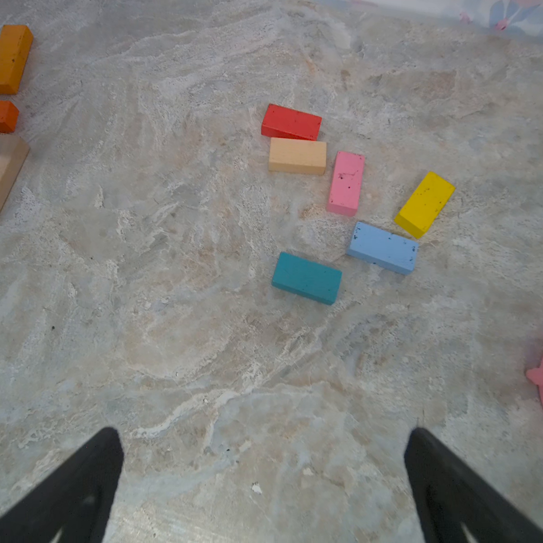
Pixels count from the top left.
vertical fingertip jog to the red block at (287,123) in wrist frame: Up 7.5 centimeters.
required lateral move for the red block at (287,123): Right.
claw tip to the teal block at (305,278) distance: 19.3 centimeters.
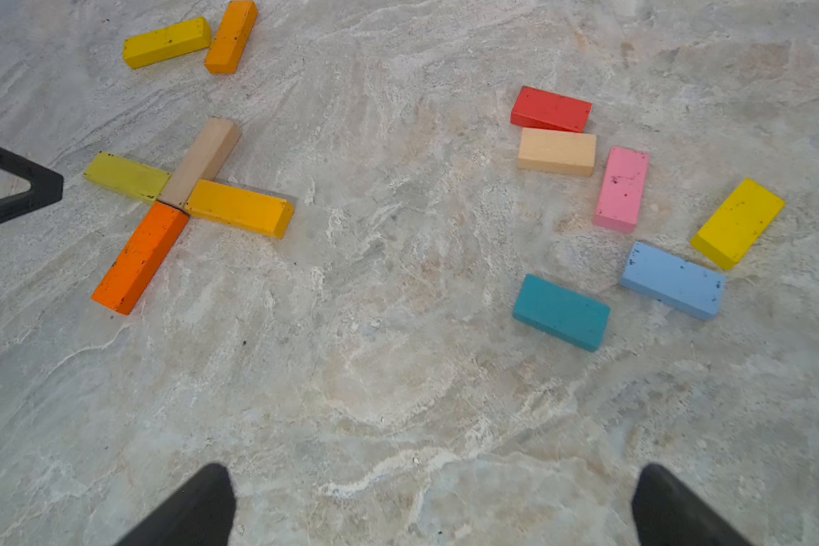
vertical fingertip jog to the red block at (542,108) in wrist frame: Up 2.0 centimeters.
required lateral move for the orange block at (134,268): Left.
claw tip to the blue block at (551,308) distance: 21.7 centimeters.
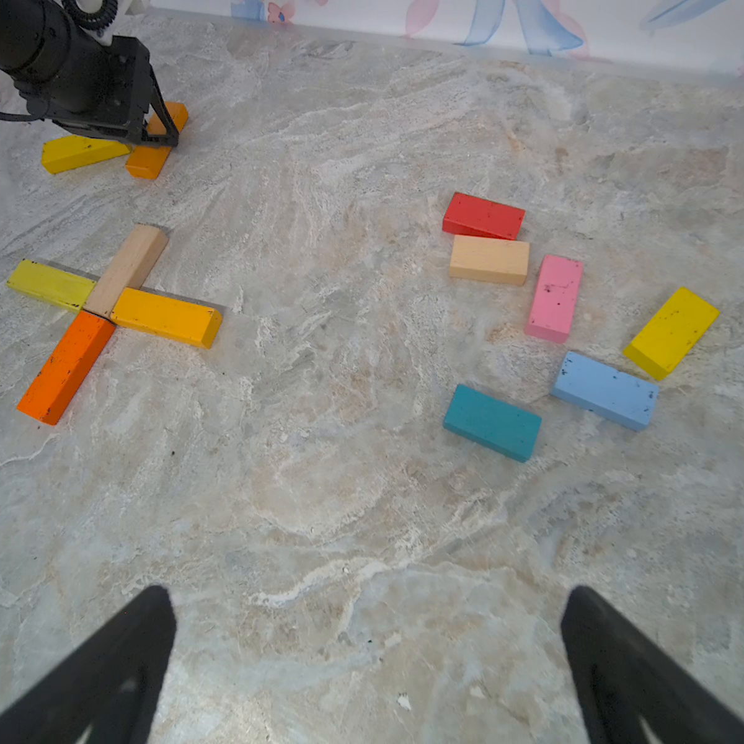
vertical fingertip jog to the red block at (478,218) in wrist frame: Up 4.0 centimeters.
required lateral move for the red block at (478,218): Right.
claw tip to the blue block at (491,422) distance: 20.7 centimeters.
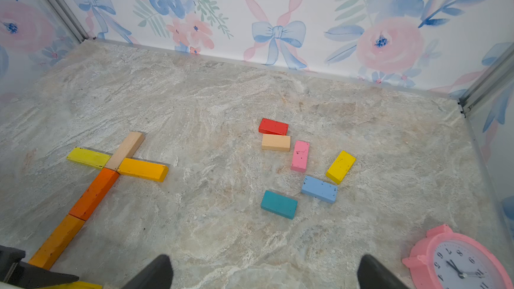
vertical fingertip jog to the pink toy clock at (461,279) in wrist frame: Down 18.7 centimeters.
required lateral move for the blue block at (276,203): Right.
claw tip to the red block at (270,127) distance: 35.9 centimeters.
